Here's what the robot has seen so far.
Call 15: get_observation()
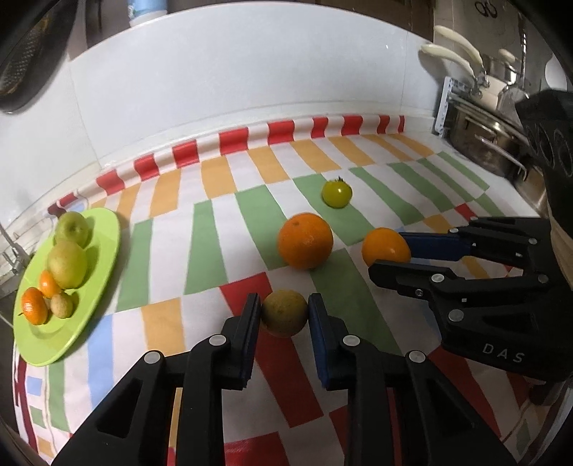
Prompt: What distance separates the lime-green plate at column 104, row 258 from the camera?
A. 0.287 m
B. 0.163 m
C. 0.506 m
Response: B

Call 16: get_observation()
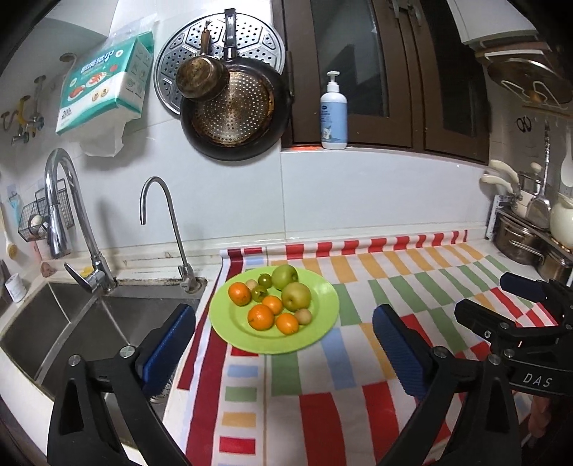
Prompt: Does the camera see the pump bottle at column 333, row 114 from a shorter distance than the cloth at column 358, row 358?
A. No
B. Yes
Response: A

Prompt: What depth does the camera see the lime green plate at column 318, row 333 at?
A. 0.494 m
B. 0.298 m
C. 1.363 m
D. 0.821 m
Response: B

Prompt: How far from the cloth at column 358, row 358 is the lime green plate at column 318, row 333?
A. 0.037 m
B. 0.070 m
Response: B

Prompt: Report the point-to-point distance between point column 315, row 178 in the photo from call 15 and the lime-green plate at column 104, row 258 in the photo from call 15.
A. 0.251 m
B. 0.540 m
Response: A

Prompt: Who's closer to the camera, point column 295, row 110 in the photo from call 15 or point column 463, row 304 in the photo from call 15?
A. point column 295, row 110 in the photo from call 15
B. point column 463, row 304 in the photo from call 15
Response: B

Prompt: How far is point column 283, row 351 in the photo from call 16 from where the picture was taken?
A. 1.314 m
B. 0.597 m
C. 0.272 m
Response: C

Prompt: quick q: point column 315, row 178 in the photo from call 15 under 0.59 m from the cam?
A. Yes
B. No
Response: A

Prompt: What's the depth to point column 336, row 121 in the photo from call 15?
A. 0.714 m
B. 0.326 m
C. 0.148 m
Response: B

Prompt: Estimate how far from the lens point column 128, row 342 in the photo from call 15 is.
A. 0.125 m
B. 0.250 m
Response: A

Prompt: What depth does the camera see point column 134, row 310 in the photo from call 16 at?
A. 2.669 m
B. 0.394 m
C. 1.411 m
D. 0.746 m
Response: B

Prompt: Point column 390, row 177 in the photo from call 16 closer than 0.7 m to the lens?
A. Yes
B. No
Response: A

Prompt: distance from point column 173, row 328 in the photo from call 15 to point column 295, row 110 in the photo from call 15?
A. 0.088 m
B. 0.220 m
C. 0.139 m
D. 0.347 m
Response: D

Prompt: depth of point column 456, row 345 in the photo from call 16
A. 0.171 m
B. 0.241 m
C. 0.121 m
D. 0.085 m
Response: B

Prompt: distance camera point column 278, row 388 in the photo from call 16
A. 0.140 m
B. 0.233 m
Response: B

